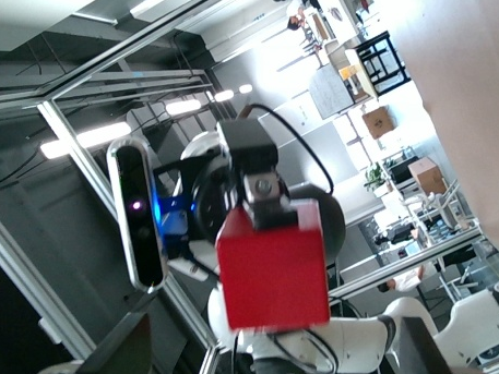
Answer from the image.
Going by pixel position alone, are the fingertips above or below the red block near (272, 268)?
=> Below.
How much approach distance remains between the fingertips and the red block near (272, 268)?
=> 80 mm.
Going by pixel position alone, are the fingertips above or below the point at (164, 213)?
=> Below.
